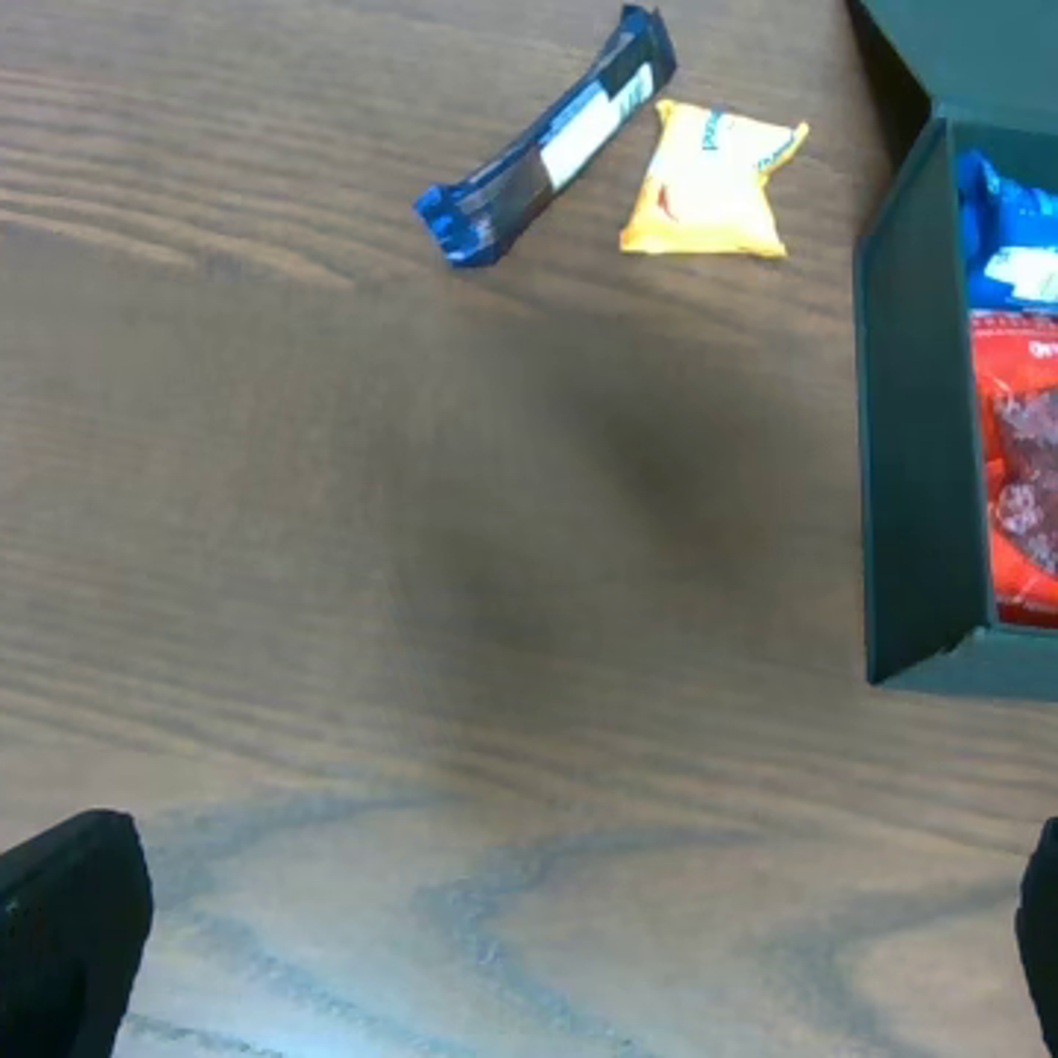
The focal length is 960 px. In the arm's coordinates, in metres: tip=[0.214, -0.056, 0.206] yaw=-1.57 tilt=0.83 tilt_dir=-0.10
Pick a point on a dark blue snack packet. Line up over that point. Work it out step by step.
Dark blue snack packet: at (474, 210)
Spot straight below the gripper: (498, 886)
Gap right in the picture ~ -0.019 m
Gap up in the picture ~ 0.235 m
Picture right, in the arm's axes = (cos(yaw), sin(yaw)) = (cos(-1.57), sin(-1.57)) = (0.001, -1.000)
Picture up, in the arm's axes = (-sin(yaw), cos(yaw)) = (1.000, 0.001)
Move = gap right * picture right + gap up * picture up = -0.019 * (0.001, -1.000) + 0.235 * (1.000, 0.001) = (0.235, 0.019) m
Target = tip + move = (0.214, -0.056) + (0.235, 0.019) = (0.449, -0.037) m
Length of the move = sqrt(0.235**2 + 0.019**2) = 0.236 m
Lined up already (within 0.02 m)? 0.236 >= 0.02, so no
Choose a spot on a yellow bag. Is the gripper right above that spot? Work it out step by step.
Yellow bag: at (703, 216)
Spot straight below the gripper: (498, 886)
Gap right in the picture ~ 0.068 m
Gap up in the picture ~ 0.241 m
Picture right, in the arm's axes = (cos(yaw), sin(yaw)) = (cos(-1.57), sin(-1.57)) = (0.001, -1.000)
Picture up, in the arm's axes = (-sin(yaw), cos(yaw)) = (1.000, 0.001)
Move = gap right * picture right + gap up * picture up = 0.068 * (0.001, -1.000) + 0.241 * (1.000, 0.001) = (0.241, -0.068) m
Target = tip + move = (0.214, -0.056) + (0.241, -0.068) = (0.455, -0.124) m
Length of the move = sqrt(0.241**2 + (-0.068)**2) = 0.250 m
Lined up (within 0.02 m)? 0.250 >= 0.02, so no
